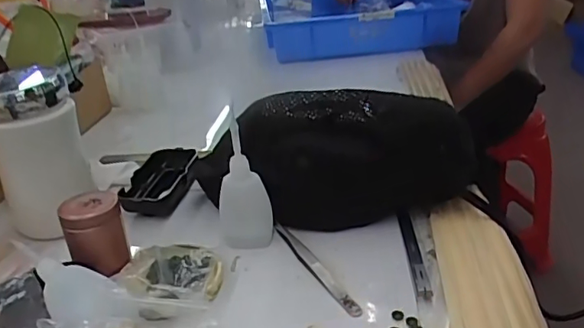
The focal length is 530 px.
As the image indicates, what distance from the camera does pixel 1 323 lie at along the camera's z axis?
1.131 feet

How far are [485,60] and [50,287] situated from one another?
0.996 m

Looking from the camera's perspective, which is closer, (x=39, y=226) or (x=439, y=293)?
(x=439, y=293)

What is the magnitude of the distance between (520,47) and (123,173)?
2.972 feet

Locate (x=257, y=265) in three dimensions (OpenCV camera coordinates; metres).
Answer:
(-0.028, 0.082, 0.432)

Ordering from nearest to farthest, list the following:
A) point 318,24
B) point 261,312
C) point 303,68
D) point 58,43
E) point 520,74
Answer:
point 261,312
point 58,43
point 318,24
point 303,68
point 520,74

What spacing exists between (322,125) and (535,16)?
834mm

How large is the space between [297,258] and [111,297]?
0.147 metres

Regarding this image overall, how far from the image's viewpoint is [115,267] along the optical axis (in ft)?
1.417

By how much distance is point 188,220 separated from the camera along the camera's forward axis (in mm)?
515

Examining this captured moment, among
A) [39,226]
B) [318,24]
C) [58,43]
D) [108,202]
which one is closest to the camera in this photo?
[108,202]

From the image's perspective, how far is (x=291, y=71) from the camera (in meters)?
1.030

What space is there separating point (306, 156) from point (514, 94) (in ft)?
3.134

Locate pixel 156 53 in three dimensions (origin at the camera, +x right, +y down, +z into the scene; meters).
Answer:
(-0.244, -0.200, 0.969)

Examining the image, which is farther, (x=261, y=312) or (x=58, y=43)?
(x=58, y=43)

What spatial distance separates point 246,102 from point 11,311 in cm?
80.1

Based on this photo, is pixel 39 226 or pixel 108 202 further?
pixel 39 226

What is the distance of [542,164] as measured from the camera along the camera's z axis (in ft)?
5.009

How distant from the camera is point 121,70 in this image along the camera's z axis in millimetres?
827

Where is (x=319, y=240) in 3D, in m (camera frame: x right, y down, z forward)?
(0.024, 0.066, 0.457)

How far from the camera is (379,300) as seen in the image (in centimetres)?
38.5

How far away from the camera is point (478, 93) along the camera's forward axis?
113.8 cm

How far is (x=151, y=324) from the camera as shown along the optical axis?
0.361 metres
